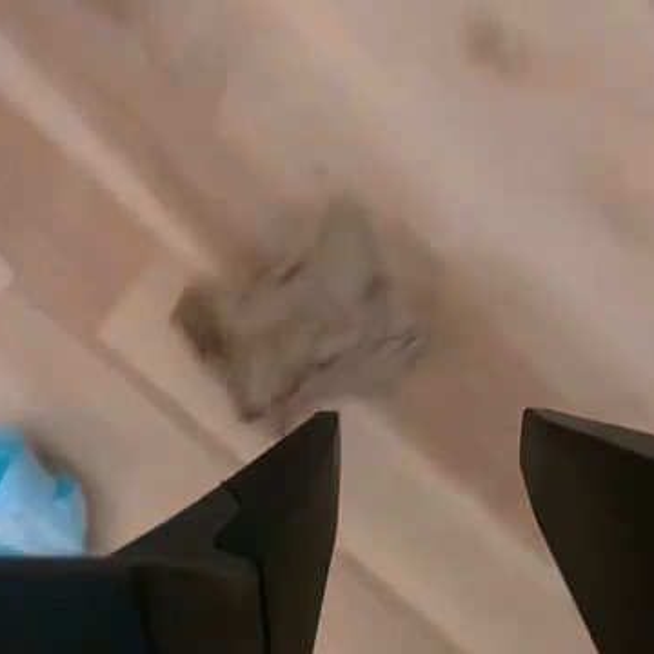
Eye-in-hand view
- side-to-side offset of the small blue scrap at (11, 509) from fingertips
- 13.6 centimeters left.
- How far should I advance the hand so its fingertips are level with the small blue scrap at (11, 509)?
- 7.1 centimeters.
